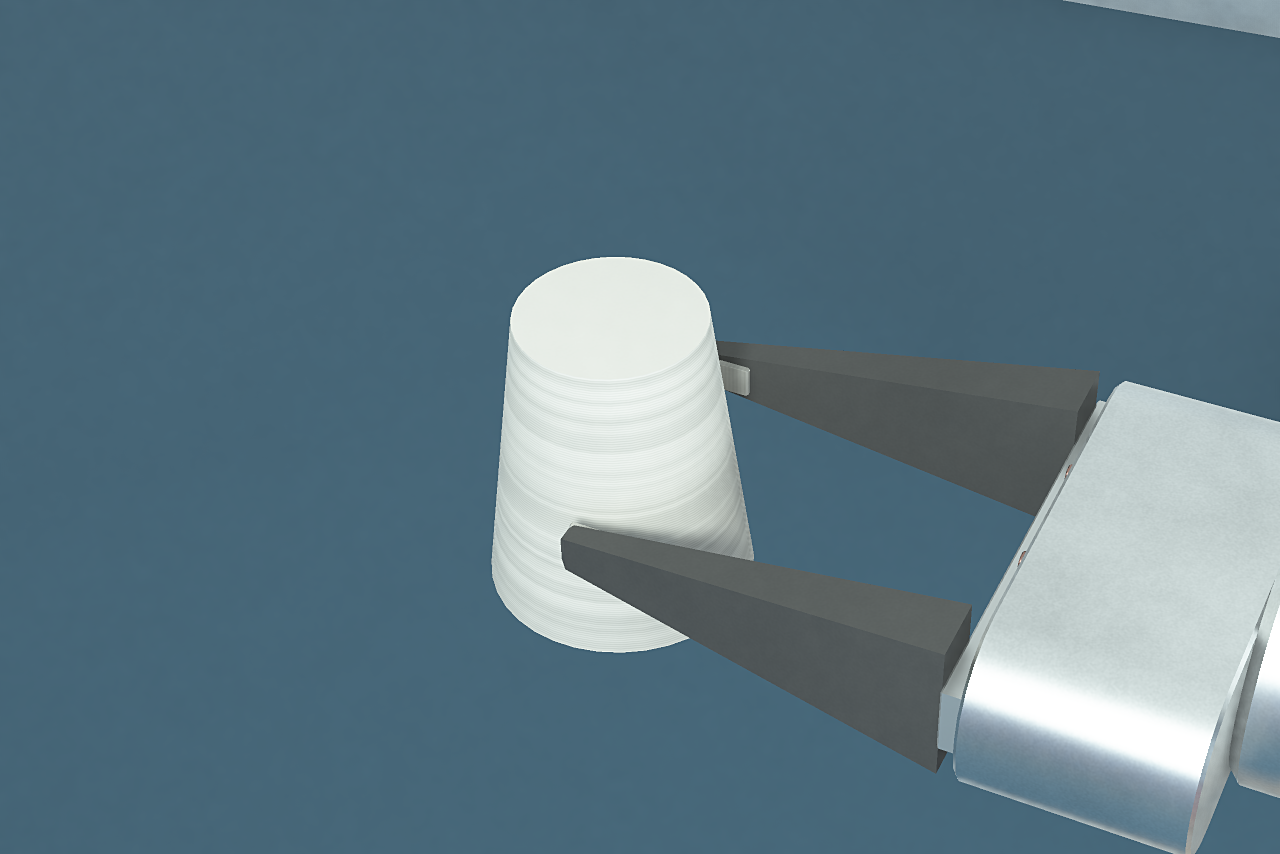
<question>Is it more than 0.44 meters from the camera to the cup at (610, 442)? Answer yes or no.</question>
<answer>Yes.</answer>
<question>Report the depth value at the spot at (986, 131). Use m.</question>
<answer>2.944 meters.</answer>
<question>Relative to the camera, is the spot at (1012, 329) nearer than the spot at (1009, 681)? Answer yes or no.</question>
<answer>No.</answer>
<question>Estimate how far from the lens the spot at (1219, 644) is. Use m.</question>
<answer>0.526 meters.</answer>
